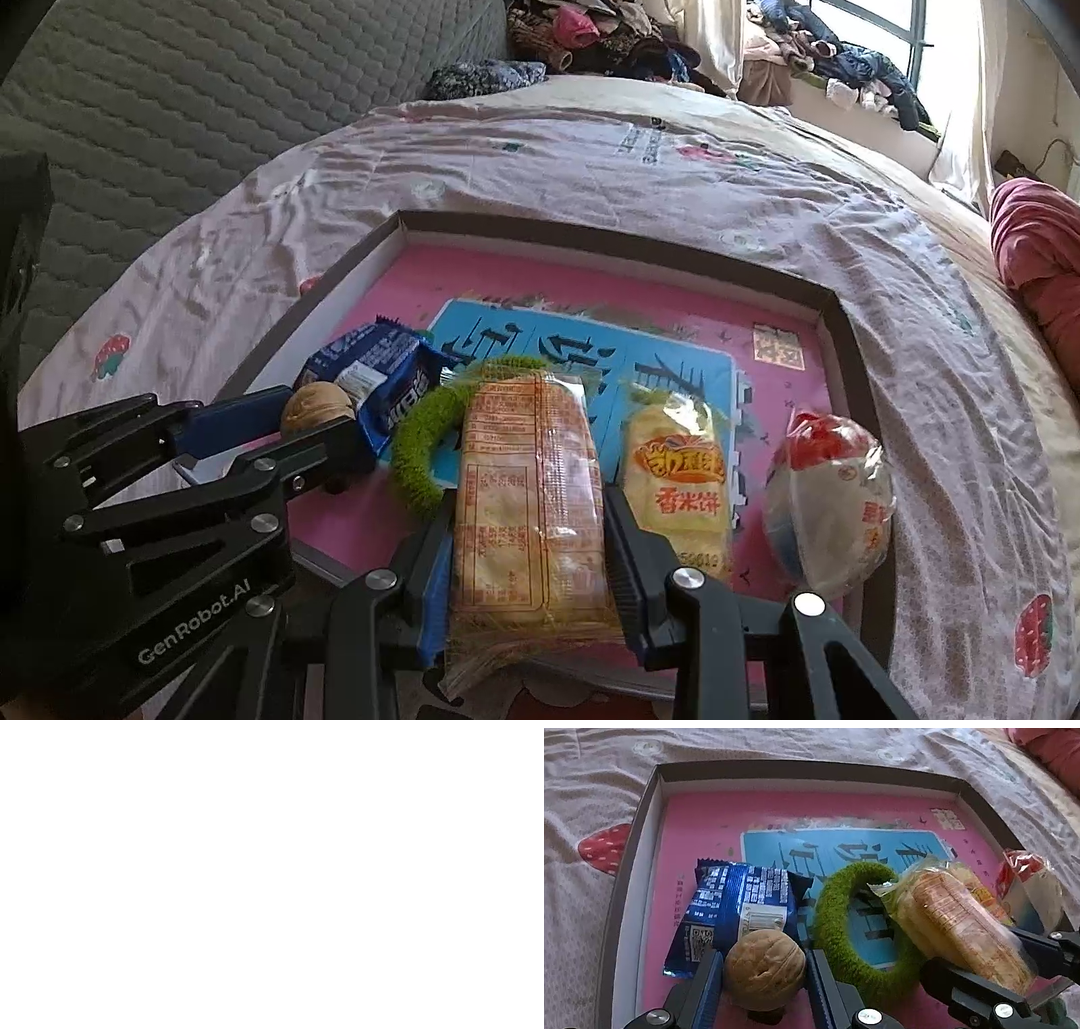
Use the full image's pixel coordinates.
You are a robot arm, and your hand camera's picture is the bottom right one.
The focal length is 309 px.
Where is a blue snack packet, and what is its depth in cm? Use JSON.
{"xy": [737, 906], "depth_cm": 14.7}
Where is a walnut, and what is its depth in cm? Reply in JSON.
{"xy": [765, 969], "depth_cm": 11.0}
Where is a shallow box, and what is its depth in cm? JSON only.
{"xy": [633, 846], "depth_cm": 17.1}
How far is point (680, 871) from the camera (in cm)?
19.1
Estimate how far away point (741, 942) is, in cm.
12.0
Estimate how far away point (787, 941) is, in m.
0.119
